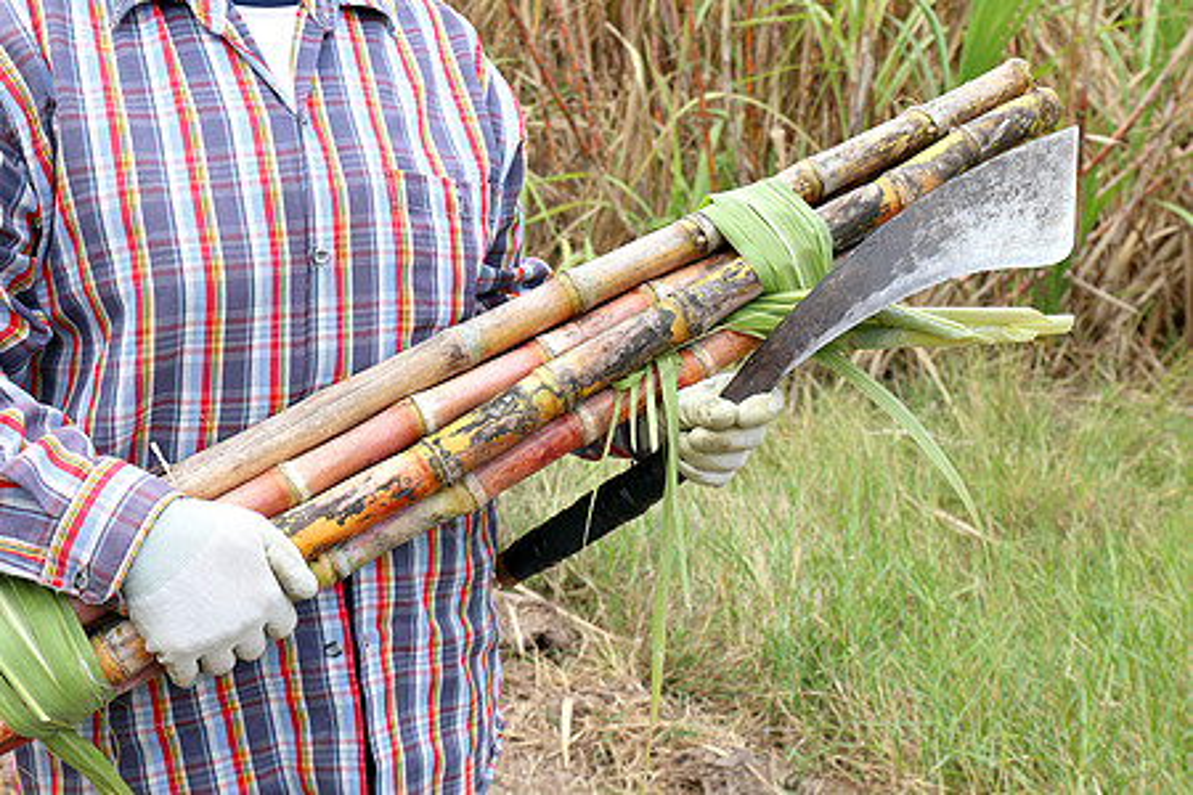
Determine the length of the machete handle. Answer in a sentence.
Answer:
The longest measurement of the machete handle is around 1 foot.
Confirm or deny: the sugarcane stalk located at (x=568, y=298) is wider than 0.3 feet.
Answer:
No.
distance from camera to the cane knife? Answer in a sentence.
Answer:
The distance from the camera to the cane knife is 5 feet.
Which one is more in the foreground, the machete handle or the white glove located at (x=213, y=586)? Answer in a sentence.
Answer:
Weighing the machete handle against the white glove located at (x=213, y=586) for camera distance, the nearer is the white glove.
